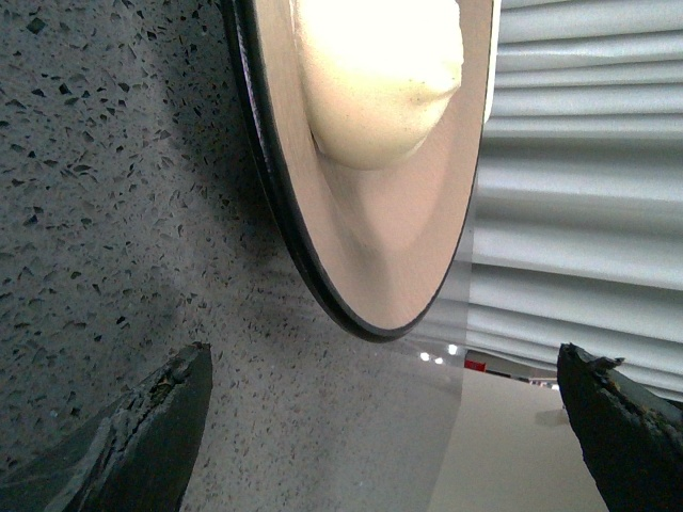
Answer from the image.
does the beige plate at (370, 237) fall within 4.5 cm of gripper tips no
